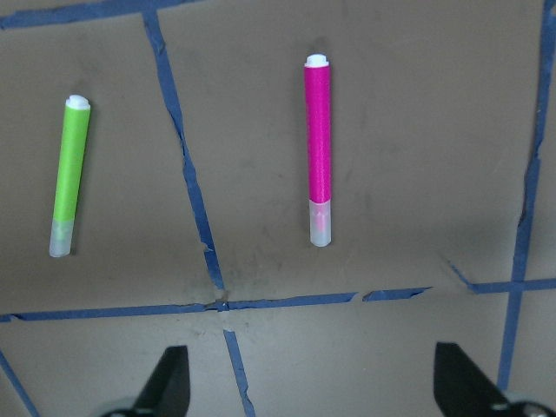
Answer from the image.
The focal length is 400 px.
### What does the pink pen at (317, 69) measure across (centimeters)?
1.5 centimeters

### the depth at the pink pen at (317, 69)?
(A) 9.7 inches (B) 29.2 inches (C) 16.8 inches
A

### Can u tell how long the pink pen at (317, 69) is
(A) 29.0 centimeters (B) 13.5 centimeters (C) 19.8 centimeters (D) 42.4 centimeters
B

